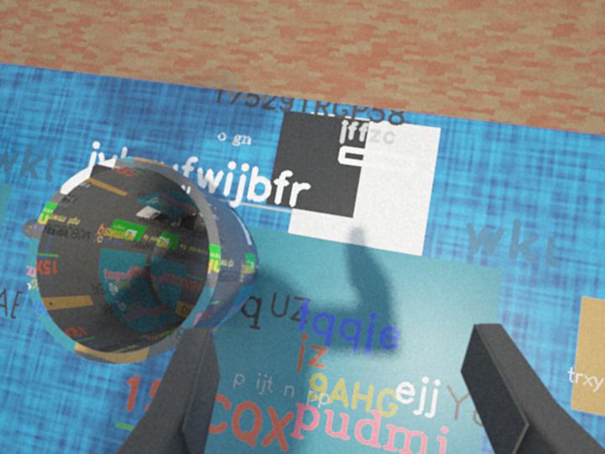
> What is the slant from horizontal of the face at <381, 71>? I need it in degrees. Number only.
0
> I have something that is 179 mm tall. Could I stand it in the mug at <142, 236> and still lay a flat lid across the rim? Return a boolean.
False
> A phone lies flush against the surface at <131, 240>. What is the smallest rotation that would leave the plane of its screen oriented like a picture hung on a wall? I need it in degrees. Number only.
5
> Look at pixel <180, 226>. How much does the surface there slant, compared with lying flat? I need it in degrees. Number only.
0
